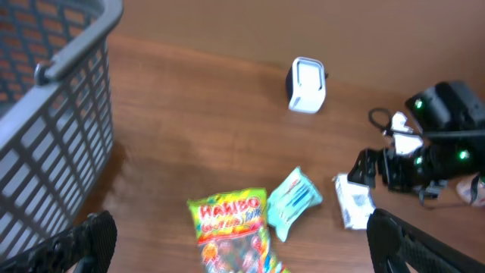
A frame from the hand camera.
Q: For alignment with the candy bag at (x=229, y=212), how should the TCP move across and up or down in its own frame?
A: 0.022 m left / 0.224 m down.
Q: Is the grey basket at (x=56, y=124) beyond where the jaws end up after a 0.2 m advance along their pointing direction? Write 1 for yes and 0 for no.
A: 0
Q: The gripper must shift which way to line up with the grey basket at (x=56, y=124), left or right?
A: Left.
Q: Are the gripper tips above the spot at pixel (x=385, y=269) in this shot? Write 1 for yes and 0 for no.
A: 1.
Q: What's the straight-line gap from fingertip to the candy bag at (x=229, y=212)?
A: 0.332 m.
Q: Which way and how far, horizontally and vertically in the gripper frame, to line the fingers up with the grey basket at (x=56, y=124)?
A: 0.181 m left / 0.022 m down.
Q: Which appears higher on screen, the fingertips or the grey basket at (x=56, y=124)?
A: The grey basket at (x=56, y=124).
